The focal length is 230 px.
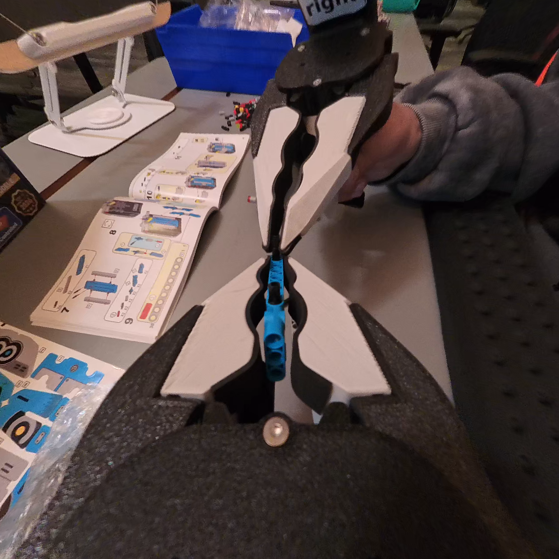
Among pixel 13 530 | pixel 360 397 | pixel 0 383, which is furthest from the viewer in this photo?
pixel 0 383

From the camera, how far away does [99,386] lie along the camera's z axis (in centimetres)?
17.2

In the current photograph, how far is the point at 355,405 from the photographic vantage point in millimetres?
61

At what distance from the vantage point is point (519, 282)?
219 millimetres

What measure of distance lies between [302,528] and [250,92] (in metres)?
0.66

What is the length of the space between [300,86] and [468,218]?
23.9 cm

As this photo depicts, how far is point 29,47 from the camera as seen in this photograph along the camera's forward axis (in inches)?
10.37

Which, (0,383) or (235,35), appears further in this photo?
(235,35)

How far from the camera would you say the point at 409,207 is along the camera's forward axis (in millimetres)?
310

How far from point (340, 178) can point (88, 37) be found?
1.365 ft

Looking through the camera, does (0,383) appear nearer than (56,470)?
No

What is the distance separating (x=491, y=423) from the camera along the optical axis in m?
0.16

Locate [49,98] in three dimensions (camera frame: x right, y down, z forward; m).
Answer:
(-0.354, -0.278, 0.361)

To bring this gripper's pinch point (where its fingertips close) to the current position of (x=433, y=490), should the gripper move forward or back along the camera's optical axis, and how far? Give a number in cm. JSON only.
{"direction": "back", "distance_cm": 10.9}

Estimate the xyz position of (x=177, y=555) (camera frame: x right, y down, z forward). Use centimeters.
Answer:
(-1.6, 4.3, 3.7)

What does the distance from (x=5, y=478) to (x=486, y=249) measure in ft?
1.44

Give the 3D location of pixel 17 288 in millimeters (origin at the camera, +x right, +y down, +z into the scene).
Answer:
(-268, 9, 240)

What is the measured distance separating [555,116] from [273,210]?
31.5cm

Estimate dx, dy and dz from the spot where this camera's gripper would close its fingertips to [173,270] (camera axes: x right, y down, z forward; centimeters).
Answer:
(-11.0, 0.5, 9.2)

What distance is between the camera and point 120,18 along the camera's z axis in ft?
1.06

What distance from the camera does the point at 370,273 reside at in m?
0.25

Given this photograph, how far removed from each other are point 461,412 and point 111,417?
22.0 centimetres

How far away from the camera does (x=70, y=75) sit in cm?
239.4

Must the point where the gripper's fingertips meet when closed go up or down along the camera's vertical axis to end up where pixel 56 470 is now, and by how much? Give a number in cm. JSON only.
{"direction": "down", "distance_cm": 11.8}

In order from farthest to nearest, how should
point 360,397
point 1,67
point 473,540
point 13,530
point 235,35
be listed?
point 235,35, point 1,67, point 13,530, point 360,397, point 473,540

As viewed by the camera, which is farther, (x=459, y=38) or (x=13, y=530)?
(x=459, y=38)

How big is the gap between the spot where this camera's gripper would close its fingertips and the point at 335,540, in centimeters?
12.8
